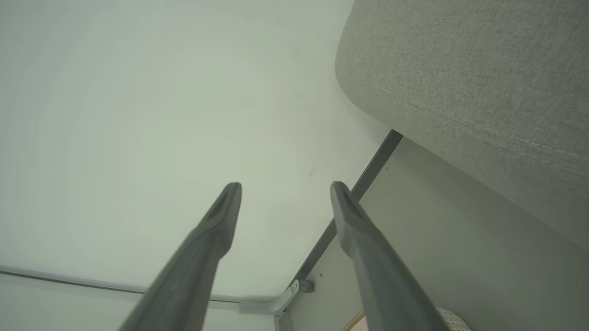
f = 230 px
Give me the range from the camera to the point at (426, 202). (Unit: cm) Roughly 56.1 centimetres from the viewpoint.
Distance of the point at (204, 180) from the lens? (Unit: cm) Looks like 64.8 centimetres.
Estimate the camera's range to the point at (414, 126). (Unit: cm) It's roughly 27.2 centimetres from the lens.
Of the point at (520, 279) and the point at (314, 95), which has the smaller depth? The point at (520, 279) is nearer.
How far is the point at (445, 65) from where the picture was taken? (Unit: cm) It's roughly 20.2 centimetres from the lens.
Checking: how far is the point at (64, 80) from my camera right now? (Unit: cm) Its depth is about 45.5 centimetres.
